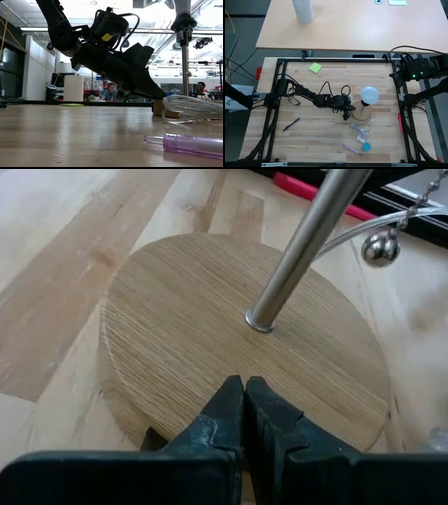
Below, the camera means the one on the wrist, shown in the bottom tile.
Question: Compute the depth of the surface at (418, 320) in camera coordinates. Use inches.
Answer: 8.8 inches.

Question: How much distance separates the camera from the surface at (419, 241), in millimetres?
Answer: 330 millimetres.

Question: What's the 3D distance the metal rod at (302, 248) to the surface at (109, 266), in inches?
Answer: 4.2 inches.

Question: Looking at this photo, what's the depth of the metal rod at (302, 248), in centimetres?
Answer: 11.7 centimetres.

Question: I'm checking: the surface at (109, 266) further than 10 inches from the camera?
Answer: No.

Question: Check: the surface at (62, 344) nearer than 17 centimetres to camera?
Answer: Yes.

